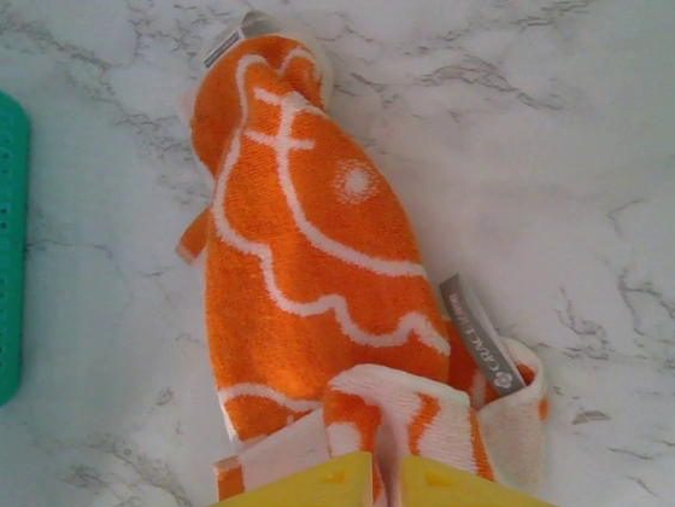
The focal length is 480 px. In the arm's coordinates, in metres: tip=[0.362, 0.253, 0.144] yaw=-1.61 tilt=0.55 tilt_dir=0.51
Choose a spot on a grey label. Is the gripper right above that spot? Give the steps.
Grey label: at (481, 339)
Spot straight below the gripper: (463, 395)
Error right in the image ≈ 0.004 m
Error up in the image ≈ 0.020 m
Image right, in the arm's axes = (cos(yaw), sin(yaw)) = (cos(-1.61), sin(-1.61)) = (-0.039, -0.999)
Image up, in the arm's axes = (-sin(yaw), cos(yaw)) = (0.999, -0.039)
Move = error right * image right + error up * image up = 0.004 * (-0.039, -0.999) + 0.020 * (0.999, -0.039) = (0.020, -0.005) m
New position = tip + move = (0.362, 0.253) + (0.020, -0.005) = (0.382, 0.248) m
Distance to move = sqrt(0.020^2 + (-0.005)^2) = 0.021 m
Lined up (within 0.02 m)? 0.021 >= 0.02, so no
